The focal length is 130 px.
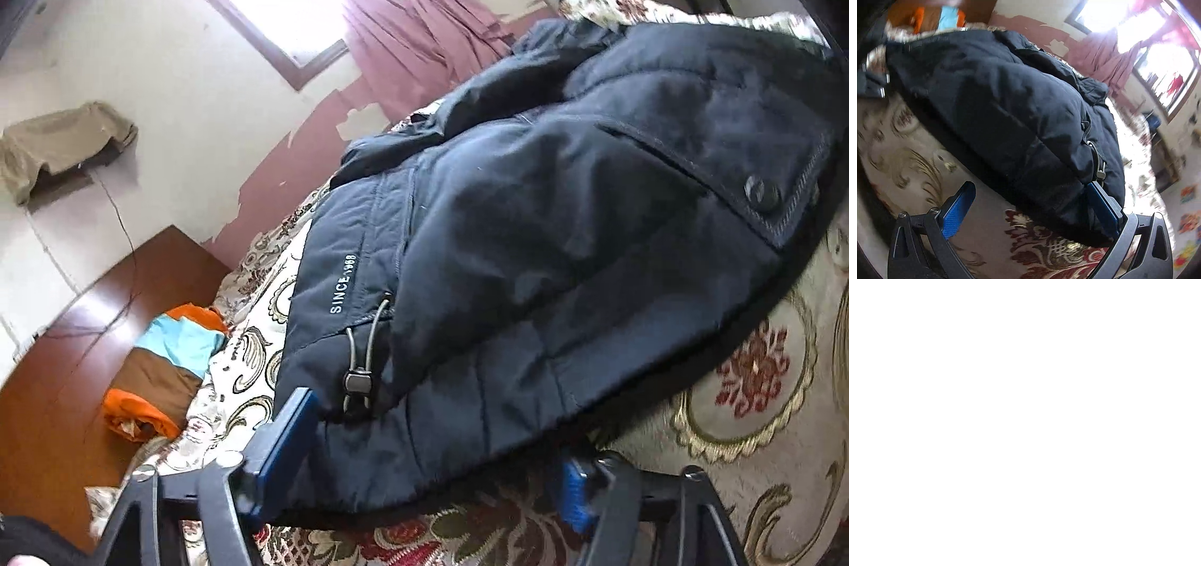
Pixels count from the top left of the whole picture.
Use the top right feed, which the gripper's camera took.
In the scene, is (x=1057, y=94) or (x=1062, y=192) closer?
(x=1062, y=192)

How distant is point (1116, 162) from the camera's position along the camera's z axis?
146 mm

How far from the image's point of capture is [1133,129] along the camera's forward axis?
938mm

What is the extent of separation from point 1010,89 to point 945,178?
0.12 m

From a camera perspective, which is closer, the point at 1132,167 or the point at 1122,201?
the point at 1122,201

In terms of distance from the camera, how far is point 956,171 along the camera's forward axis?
129 millimetres

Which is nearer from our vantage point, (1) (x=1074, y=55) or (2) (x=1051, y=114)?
(2) (x=1051, y=114)

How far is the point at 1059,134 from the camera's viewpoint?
10.8cm

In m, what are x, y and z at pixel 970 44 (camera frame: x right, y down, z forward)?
(-0.112, -0.189, 0.174)

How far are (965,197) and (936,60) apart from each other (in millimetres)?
186

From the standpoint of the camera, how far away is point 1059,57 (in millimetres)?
1150

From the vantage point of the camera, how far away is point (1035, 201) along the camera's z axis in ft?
0.30

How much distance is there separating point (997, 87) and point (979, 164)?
0.07 m

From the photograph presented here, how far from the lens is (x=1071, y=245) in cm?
12.3

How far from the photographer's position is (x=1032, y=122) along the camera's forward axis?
0.10 m

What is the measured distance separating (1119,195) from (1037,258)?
121 millimetres

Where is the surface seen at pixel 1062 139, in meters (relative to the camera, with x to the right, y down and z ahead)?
(0.027, -0.005, 0.108)
